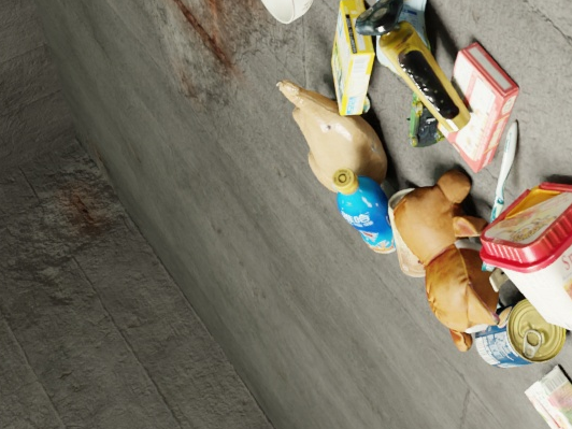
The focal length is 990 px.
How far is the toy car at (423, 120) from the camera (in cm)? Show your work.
Edge pixels: (413, 93), (435, 144)
Real size ≈ 6.6 cm
Size in pixels = √((435 − 413)² + (144 − 93)²) = 56 px
Depth = focal length × real size ÷ size in pixels = 990 × 6.6 ÷ 56 = 116.7 cm
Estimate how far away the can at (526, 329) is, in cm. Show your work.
Edge pixels: (488, 364), (546, 320)
Real size ≈ 8.9 cm
Size in pixels = √((546 − 488)² + (364 − 320)²) = 73 px
Depth = focal length × real size ÷ size in pixels = 990 × 8.9 ÷ 73 = 120.7 cm
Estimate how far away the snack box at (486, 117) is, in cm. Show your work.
Edge pixels: (492, 57), (464, 162)
Real size ≈ 12.1 cm
Size in pixels = √((492 − 464)² + (162 − 57)²) = 109 px
Depth = focal length × real size ÷ size in pixels = 990 × 12.1 ÷ 109 = 109.9 cm
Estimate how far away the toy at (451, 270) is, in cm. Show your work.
Edge pixels: (420, 186), (489, 326)
Real size ≈ 19.0 cm
Size in pixels = √((489 − 420)² + (326 − 186)²) = 156 px
Depth = focal length × real size ÷ size in pixels = 990 × 19.0 ÷ 156 = 120.6 cm
